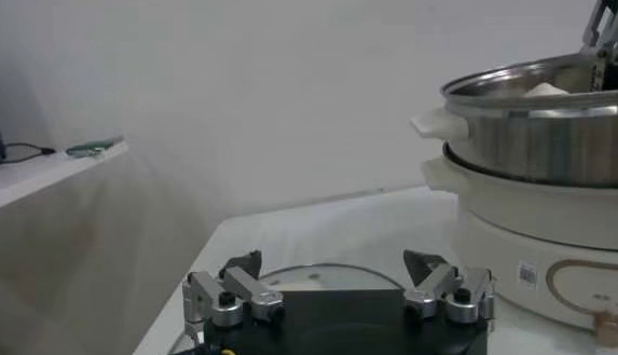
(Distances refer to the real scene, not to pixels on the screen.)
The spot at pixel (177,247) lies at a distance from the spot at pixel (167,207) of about 0.096 m.
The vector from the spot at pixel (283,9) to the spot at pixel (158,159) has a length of 0.385 m.
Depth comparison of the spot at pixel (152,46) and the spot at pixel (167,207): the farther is the spot at pixel (167,207).
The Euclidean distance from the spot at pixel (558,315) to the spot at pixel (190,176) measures 0.645 m.
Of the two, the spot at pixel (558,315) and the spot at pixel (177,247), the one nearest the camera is the spot at pixel (558,315).
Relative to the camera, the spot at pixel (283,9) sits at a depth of 0.622 m.
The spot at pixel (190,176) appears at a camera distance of 0.736 m.
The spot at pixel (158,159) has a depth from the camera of 0.729 m.
